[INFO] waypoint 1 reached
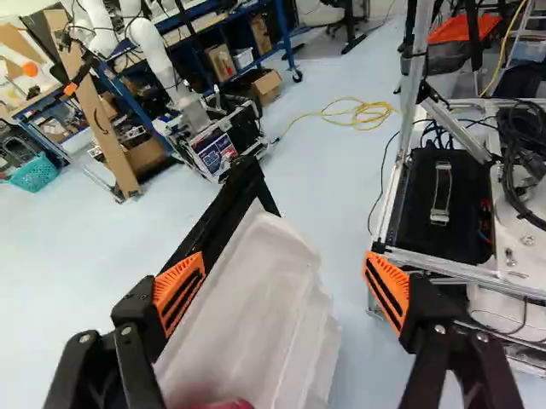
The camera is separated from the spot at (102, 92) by one hundred ninety-five centimetres.
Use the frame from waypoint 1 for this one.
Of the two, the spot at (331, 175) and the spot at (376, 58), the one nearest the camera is the spot at (331, 175).
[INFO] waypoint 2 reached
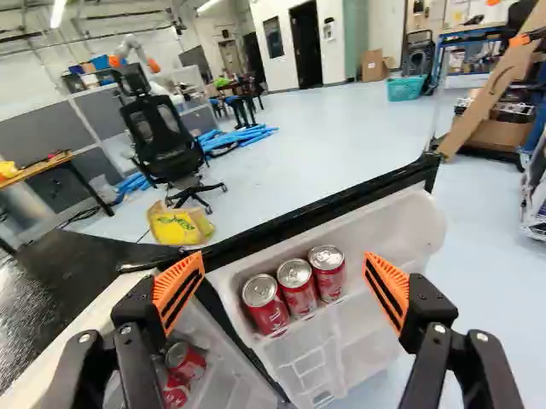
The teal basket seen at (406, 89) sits three hundred thirty-eight centimetres from the camera.
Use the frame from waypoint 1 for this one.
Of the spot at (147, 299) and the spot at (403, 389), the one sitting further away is the spot at (403, 389).
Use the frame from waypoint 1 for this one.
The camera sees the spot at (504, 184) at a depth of thirty-six centimetres.
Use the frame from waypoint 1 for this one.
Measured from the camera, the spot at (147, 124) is one hundred seventy-five centimetres away.
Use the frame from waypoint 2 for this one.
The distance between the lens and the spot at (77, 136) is two hundred twenty-six centimetres.
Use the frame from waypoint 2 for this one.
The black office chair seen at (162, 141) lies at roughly one hundred fifty-six centimetres from the camera.
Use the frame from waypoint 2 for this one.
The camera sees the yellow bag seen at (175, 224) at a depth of one hundred forty-six centimetres.
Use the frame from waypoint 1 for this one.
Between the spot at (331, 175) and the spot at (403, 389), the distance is one hundred nine centimetres.
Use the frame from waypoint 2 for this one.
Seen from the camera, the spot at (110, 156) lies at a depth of two hundred fifty-six centimetres.
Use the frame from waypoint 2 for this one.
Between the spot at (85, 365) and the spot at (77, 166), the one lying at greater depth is the spot at (77, 166).
